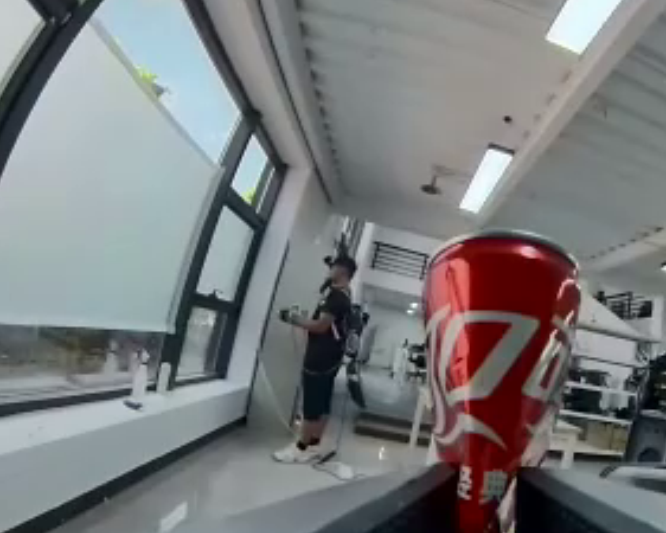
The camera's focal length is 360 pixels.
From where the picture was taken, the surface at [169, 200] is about 238 cm away.
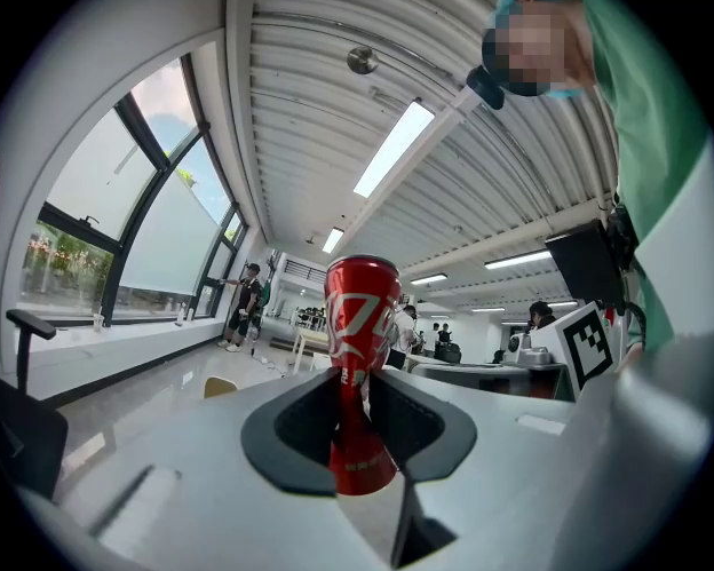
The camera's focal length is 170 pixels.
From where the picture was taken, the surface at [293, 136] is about 155 cm away.
